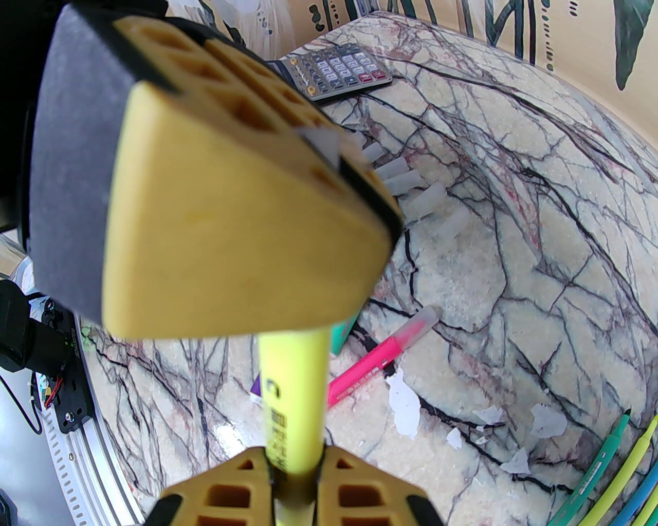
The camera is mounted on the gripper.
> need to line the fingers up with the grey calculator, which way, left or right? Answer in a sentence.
The lateral correction needed for the grey calculator is to the right.
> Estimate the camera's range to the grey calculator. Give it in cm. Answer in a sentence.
The distance from the camera to the grey calculator comes out to 39.5 centimeters.
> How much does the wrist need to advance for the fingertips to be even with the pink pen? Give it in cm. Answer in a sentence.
Ignoring sideways offset, the pink pen is ahead of the fingertips along the tool axis by 13.3 centimeters.
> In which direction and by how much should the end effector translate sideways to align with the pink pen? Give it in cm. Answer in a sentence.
For the fingers to line up with the pink pen, the hand should shift 9.1 centimeters to the right.
